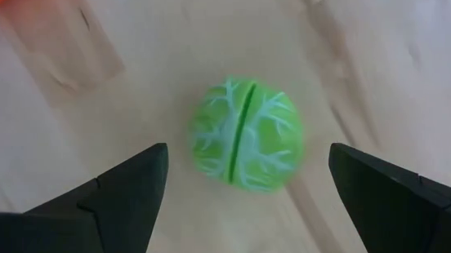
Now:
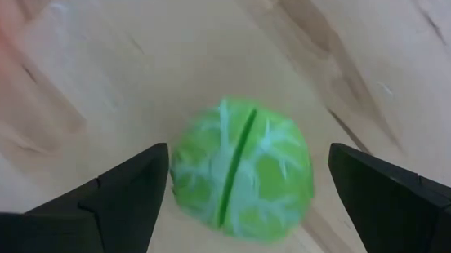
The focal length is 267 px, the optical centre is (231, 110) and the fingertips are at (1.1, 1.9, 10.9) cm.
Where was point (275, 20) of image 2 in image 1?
[302, 21]
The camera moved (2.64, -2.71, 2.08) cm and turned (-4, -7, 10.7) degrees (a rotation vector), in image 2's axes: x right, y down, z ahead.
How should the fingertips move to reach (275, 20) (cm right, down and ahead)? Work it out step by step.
Match in image 1: (302, 21)
Lens distortion: small
Without the rotation = (302, 21) rotated by (4, 7, -10.7) degrees = (320, -20)
Disparity in x = 320 - 275 = 45 px
Pixels from centre = 320 - 231 = 89 px
Depth = (focal length * move right - pixels from centre * move ahead) / disparity = (267 * 2.64 - 89 * 2.08) / 45 = (704.88 - 185.12) / 45 = 519.76 / 45 = 11.6 cm
Right of the camera = (x - centre x) * depth / focal length = (275 - 231) * 11.6 / 267 = 1.9 cm
Down from the camera = (y - centre y) * depth / focal length = (20 - 110) * 11.6 / 267 = -3.9 cm
From the fingertips = (right, down, depth) - fingertips = (1.9, -3.9, 11.6) - (1.1, 1.9, 10.9) = (0.8, -5.8, 0.7) cm
Between the fingers? no
